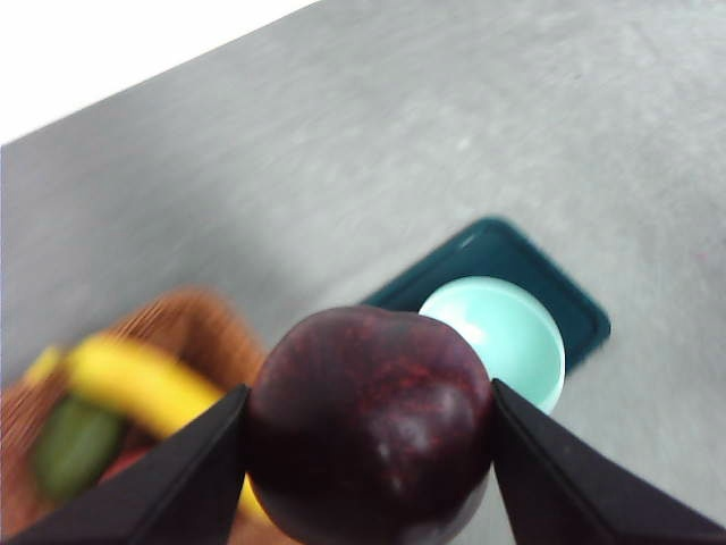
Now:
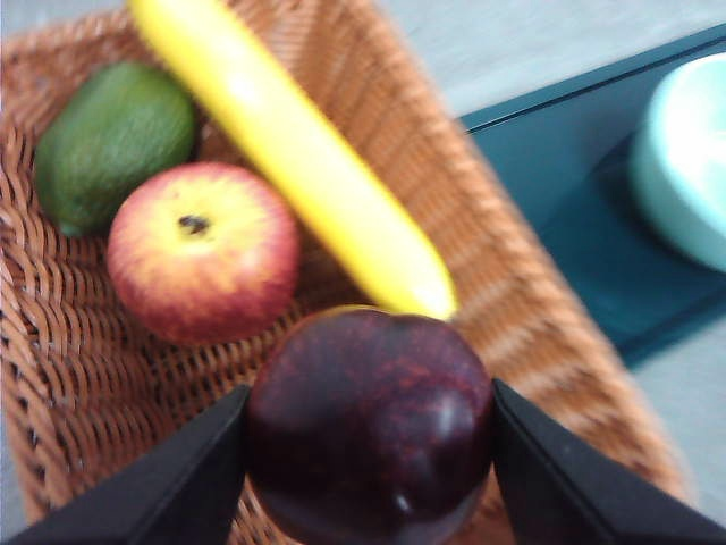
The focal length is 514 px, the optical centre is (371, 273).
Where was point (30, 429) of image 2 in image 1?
out of view
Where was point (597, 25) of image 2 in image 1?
[391, 242]
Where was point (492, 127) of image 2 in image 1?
hidden
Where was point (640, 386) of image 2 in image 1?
hidden
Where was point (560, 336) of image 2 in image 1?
hidden
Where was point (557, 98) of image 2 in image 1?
hidden
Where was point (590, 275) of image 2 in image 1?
hidden
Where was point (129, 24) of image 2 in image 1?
[65, 370]
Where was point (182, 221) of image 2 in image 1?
hidden
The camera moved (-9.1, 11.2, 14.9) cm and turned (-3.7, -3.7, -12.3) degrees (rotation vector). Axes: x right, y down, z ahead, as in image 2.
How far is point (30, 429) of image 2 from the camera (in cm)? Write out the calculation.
Match in image 1: out of view, so can't triangulate
Depth ≈ 16.6 cm
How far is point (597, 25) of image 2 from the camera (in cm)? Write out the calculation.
Match in image 1: (391, 242)
Lens distortion: small
Corrected for the turn = (391, 242) rotated by (3.7, 3.7, 12.3) degrees = (434, 217)
Parallax in y = 217 - 25 = 192 px
Pixels from centre = 217 - 273 = -56 px
Depth = (focal length × move down - pixels from centre × move ahead) / parallax = (514 × 11.2 - (-56) × 14.9) / 192 = (5756.8 - (-834.4)) / 192 = 6591.2 / 192 = 34.3 cm
